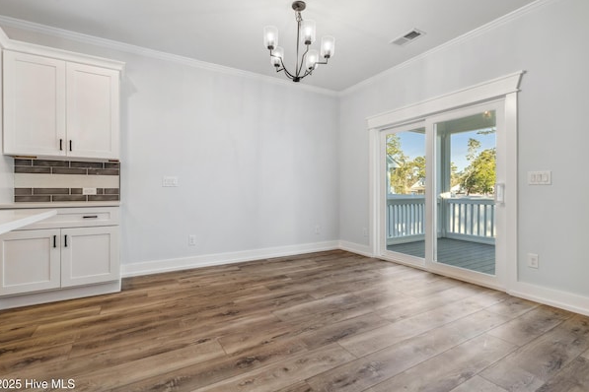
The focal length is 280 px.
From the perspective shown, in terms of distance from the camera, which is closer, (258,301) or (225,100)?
(258,301)

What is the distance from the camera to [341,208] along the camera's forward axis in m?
5.01

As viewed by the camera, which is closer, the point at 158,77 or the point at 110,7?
the point at 110,7

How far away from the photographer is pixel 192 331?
210 cm

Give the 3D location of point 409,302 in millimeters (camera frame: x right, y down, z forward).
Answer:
(1057, 978, 2576)

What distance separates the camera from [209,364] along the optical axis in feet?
5.55

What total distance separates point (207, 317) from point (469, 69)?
365cm

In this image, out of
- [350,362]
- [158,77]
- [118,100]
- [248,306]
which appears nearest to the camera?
[350,362]

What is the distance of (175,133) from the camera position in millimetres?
3701

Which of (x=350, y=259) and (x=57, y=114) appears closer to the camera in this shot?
(x=57, y=114)

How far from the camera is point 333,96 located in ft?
16.3

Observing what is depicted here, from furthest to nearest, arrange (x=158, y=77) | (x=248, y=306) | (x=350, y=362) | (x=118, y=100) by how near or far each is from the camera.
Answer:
(x=158, y=77)
(x=118, y=100)
(x=248, y=306)
(x=350, y=362)

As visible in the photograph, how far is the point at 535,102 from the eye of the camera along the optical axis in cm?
257

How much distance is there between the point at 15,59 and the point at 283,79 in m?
3.02

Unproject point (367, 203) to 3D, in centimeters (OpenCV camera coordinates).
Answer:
(117, 12, 448)

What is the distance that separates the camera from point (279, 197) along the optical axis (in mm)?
4488

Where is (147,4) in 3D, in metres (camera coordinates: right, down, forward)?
(-1.38, -1.80, 2.67)

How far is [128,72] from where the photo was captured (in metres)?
3.45

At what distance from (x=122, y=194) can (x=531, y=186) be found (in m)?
4.34

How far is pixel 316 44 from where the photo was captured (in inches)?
133

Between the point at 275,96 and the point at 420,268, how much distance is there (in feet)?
10.7

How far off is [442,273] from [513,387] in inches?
81.1

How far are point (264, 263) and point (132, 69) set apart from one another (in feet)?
9.81
